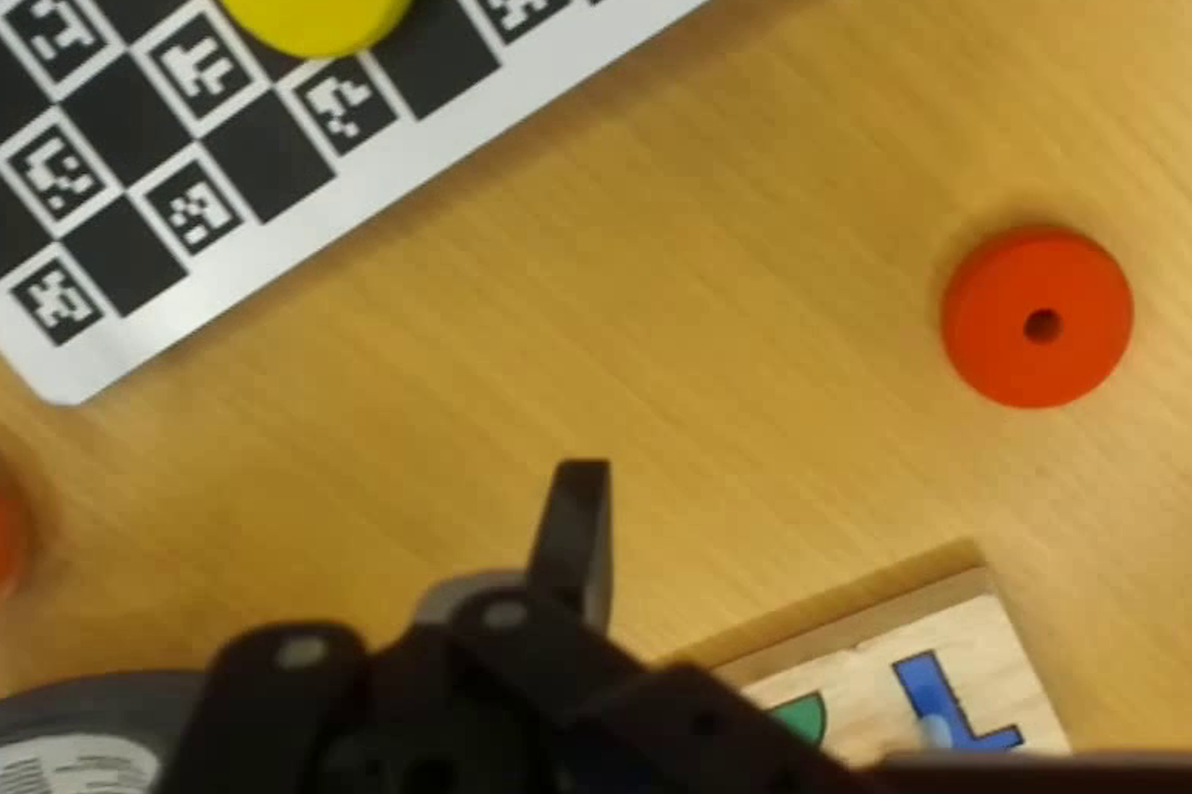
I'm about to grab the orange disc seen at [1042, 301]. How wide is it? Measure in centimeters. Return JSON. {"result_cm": 3.6}
